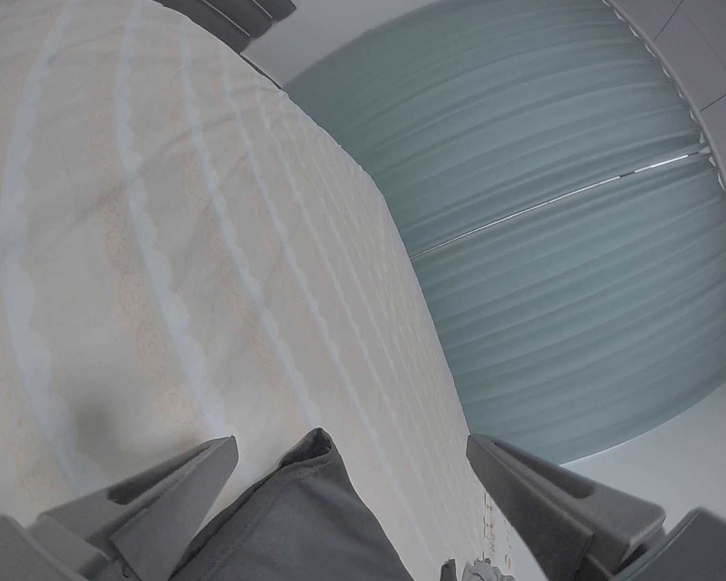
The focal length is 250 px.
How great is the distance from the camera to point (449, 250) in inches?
55.14

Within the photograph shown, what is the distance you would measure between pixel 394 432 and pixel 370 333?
15.1 centimetres

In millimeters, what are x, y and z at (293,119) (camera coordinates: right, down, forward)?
(-132, -343, 439)

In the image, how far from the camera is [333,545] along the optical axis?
0.439ft

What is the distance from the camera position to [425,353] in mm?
720

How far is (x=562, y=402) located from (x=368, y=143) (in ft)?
6.660

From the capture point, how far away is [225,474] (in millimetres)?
76

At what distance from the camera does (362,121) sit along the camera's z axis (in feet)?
4.890

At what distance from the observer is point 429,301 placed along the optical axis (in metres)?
1.463

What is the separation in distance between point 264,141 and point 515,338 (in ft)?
4.961

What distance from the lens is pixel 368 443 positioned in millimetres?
251

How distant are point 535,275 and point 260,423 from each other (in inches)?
60.11

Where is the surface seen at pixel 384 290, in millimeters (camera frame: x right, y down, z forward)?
(47, -1, 545)

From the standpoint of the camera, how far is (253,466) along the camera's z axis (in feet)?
0.411

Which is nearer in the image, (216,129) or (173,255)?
(173,255)

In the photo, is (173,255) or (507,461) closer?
(507,461)

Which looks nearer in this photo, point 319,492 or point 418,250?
point 319,492

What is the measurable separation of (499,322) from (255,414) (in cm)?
147.5

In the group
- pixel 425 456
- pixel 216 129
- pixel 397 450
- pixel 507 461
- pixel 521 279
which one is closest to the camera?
pixel 507 461

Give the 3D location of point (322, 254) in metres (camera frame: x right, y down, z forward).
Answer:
(-0.054, -0.049, 0.331)

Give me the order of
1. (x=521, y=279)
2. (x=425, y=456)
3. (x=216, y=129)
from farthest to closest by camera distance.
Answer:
(x=521, y=279), (x=425, y=456), (x=216, y=129)

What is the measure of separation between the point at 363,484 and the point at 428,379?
0.463 m

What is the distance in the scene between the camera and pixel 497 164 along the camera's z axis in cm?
126.7
